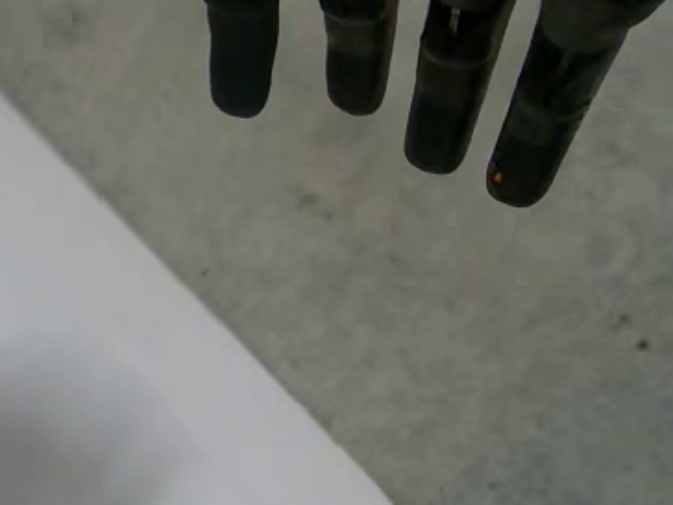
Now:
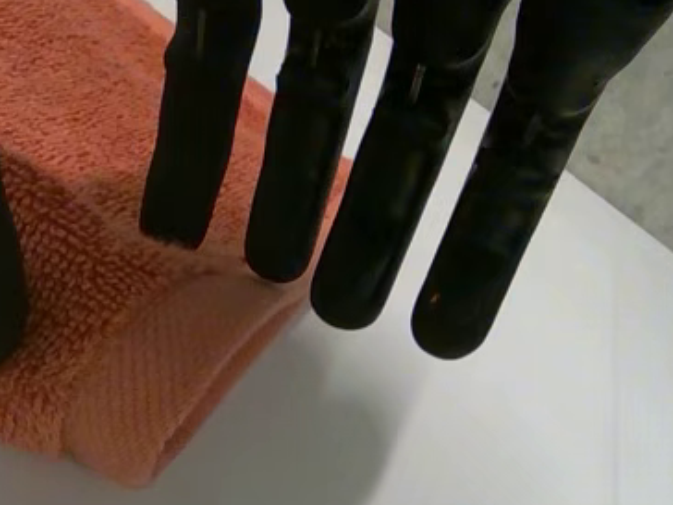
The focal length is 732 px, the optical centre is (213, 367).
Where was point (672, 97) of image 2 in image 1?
[366, 319]
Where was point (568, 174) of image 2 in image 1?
[266, 378]
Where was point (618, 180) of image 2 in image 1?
[314, 388]
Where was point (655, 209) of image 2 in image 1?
[345, 422]
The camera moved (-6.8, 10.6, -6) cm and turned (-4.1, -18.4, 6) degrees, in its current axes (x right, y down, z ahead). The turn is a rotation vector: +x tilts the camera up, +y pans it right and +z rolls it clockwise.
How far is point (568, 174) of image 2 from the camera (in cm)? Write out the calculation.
Same point in image 1: (266, 378)
Lens distortion: small
Without the rotation = (266, 378) rotated by (4.1, 18.4, -6) degrees = (515, 305)
Disparity in y = 305 - 174 = 131 px
Pixels from centre = 305 - 367 = -62 px
Depth = (focal length * move down - pixels from centre * move ahead) / disparity = (732 * 10.6 - (-62) * (-6)) / 131 = (7759.2 - 372) / 131 = 7387.2 / 131 = 56.4 cm
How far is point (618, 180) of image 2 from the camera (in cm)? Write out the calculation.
Same point in image 1: (314, 388)
Lens distortion: small
Without the rotation = (314, 388) rotated by (4.1, 18.4, -6) degrees = (573, 310)
Disparity in y = 310 - 180 = 130 px
Pixels from centre = 310 - 367 = -57 px
Depth = (focal length * move down - pixels from centre * move ahead) / disparity = (732 * 10.6 - (-57) * (-6)) / 130 = (7759.2 - 342) / 130 = 7417.2 / 130 = 57.1 cm
